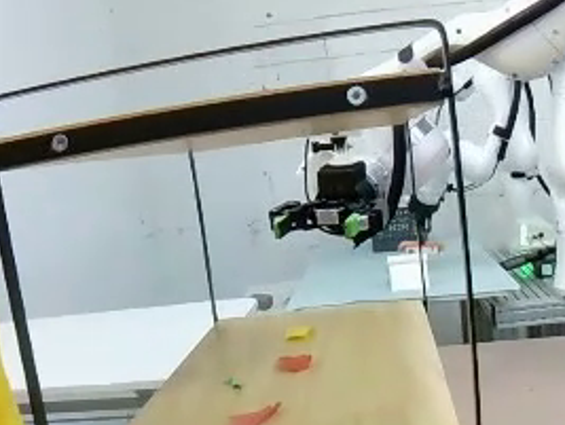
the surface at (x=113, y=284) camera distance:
3.06 m.
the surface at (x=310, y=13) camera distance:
3.50 m.
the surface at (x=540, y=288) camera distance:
2.13 m.
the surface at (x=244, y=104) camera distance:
0.32 m.
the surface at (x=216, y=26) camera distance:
3.54 m.
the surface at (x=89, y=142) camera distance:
0.33 m.
